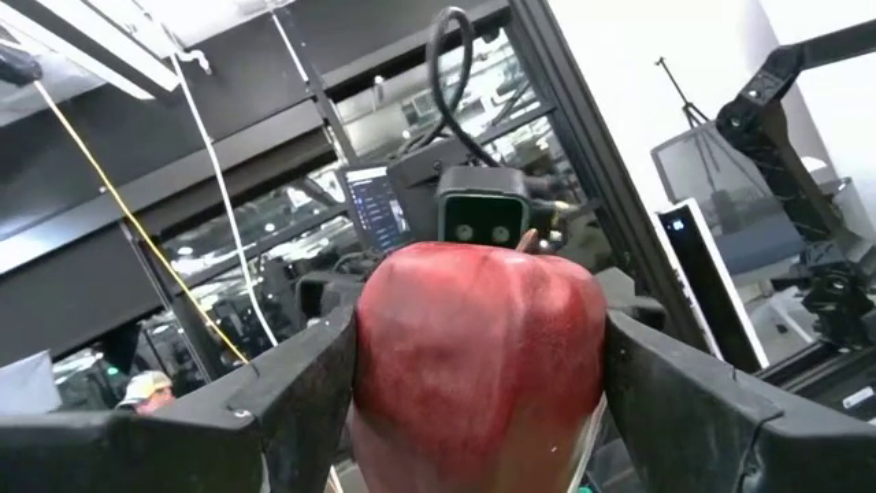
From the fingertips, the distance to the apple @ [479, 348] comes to 1.0 in.
